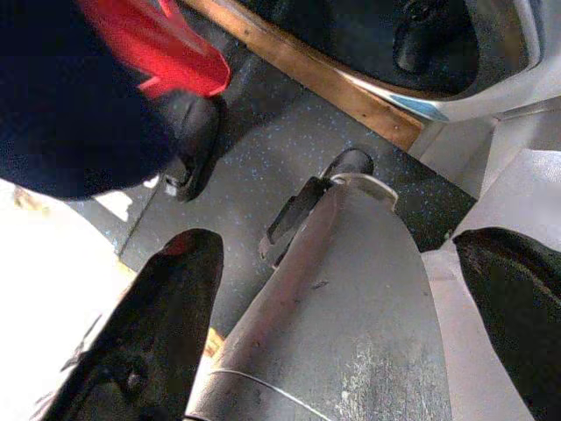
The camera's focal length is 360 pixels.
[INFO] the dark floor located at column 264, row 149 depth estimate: 0.625 m
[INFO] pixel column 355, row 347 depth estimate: 0.110 m
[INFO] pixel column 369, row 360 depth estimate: 0.109 m
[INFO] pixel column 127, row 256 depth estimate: 0.746 m
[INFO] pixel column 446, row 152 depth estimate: 0.684 m
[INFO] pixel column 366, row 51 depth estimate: 0.521 m
